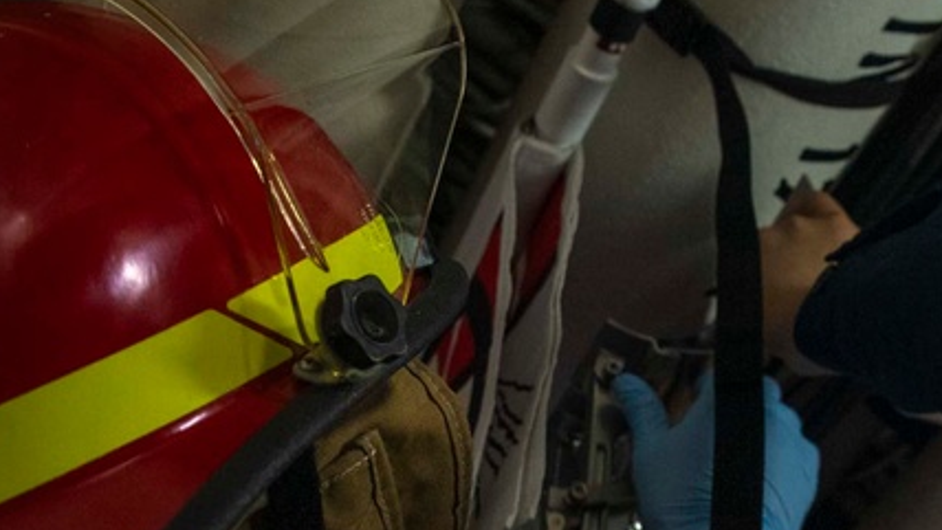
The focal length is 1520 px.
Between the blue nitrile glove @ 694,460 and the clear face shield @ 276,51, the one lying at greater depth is the blue nitrile glove.
